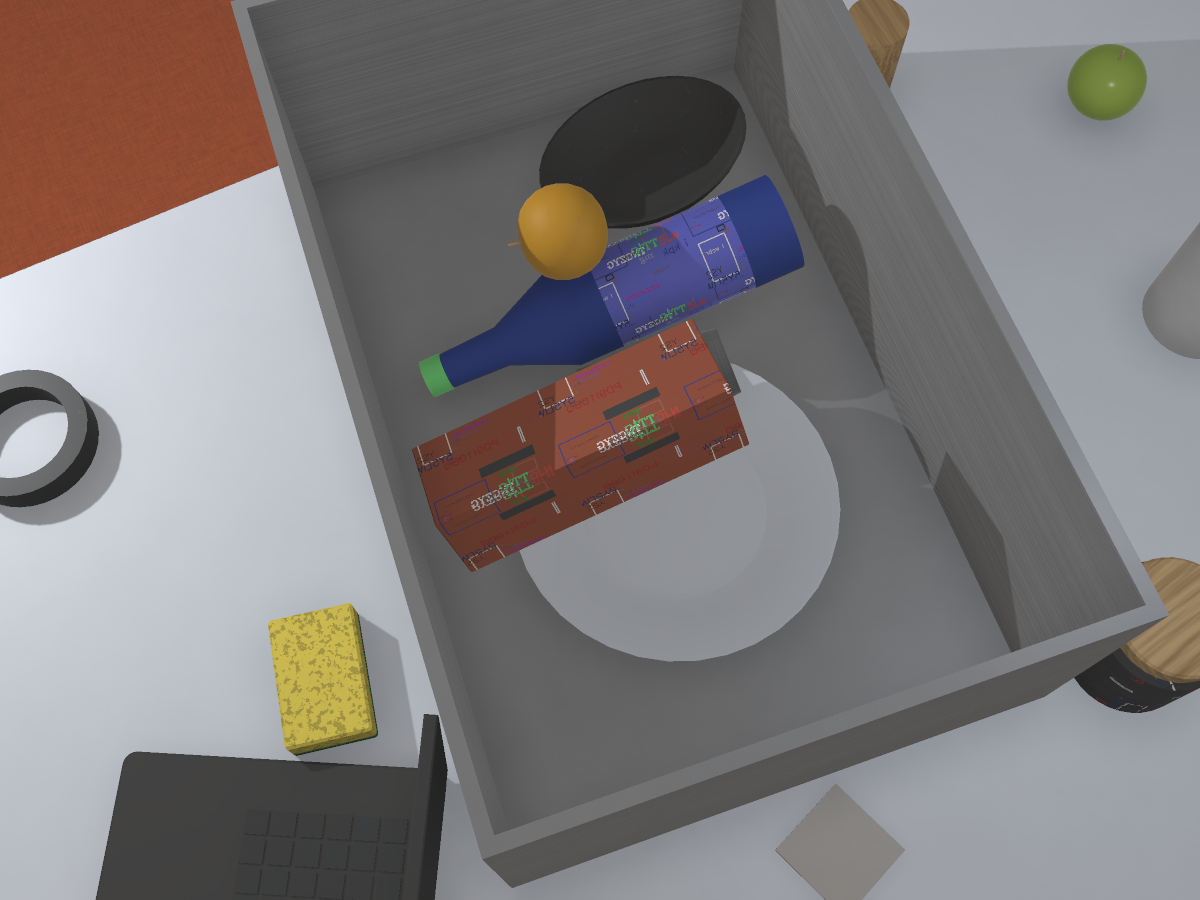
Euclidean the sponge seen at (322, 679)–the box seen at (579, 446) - 253 mm
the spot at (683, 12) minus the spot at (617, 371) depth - 183 mm
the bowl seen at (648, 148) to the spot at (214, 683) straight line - 546 mm
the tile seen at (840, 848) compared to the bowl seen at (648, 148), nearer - the tile
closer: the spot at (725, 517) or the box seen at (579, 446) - the box seen at (579, 446)
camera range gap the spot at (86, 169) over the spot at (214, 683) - 1178 mm
